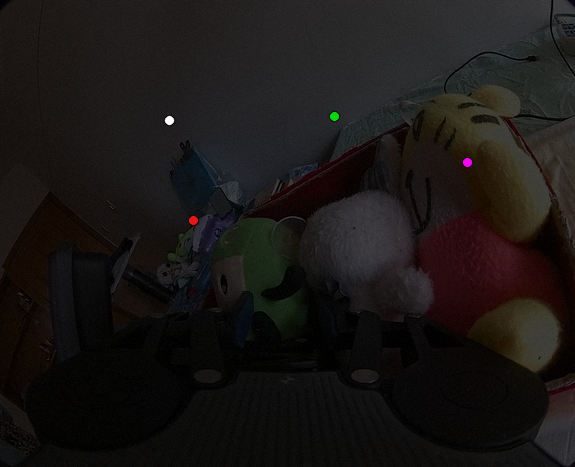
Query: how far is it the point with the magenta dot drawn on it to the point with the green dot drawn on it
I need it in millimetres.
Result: Around 575 mm
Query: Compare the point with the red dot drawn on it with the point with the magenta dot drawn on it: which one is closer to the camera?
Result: The point with the magenta dot drawn on it
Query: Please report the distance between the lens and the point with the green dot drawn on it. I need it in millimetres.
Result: Around 612 mm
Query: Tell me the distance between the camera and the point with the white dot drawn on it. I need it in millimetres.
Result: Around 768 mm
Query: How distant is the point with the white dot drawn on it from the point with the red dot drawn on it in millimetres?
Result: Around 379 mm
